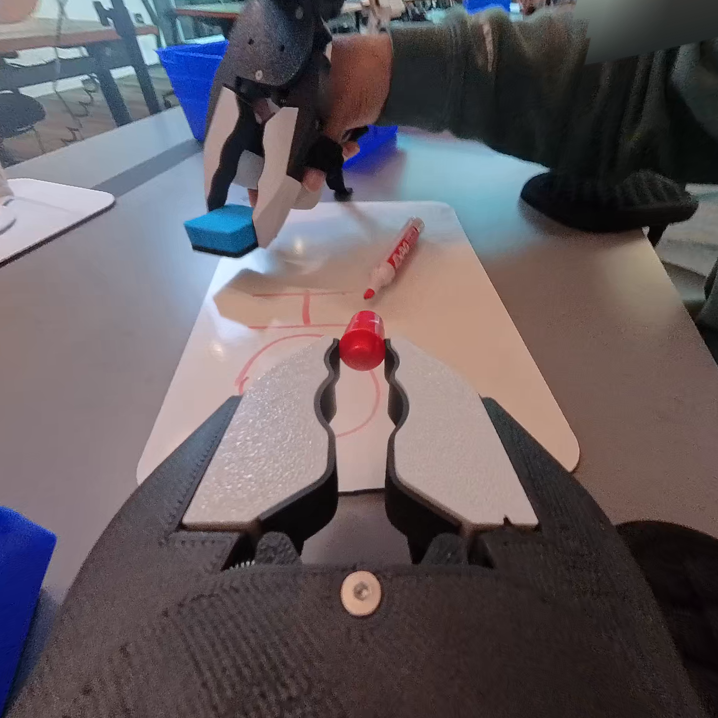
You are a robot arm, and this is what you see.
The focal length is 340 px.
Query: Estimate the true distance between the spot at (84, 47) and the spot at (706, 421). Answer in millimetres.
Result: 2719
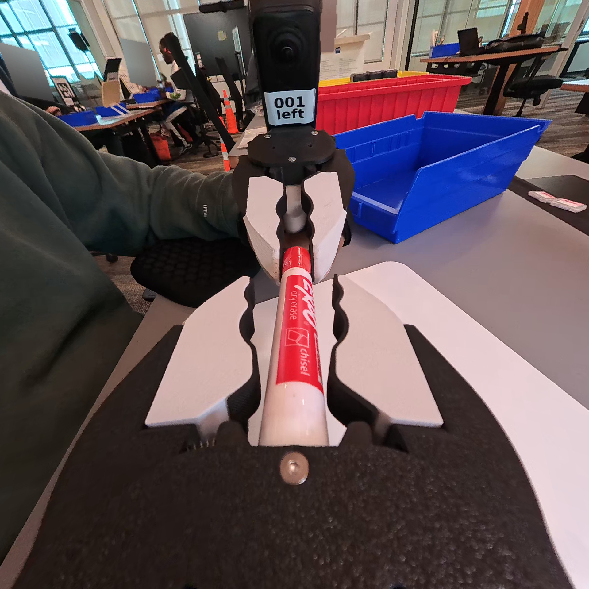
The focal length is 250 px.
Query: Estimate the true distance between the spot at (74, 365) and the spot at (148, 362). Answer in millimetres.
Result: 235
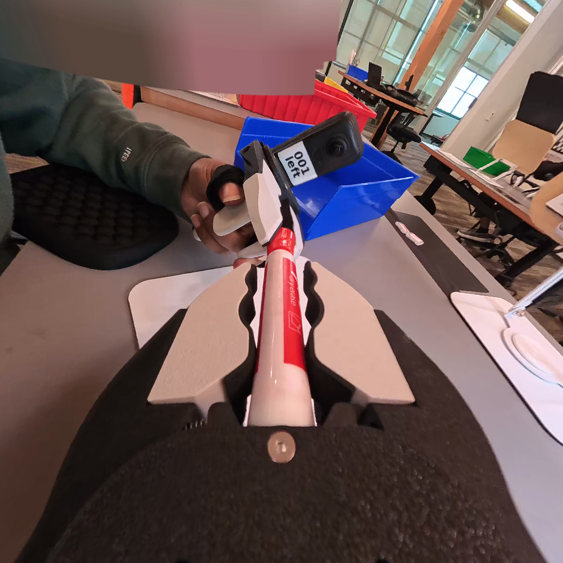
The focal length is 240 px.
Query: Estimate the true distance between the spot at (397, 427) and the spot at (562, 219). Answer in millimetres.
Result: 432
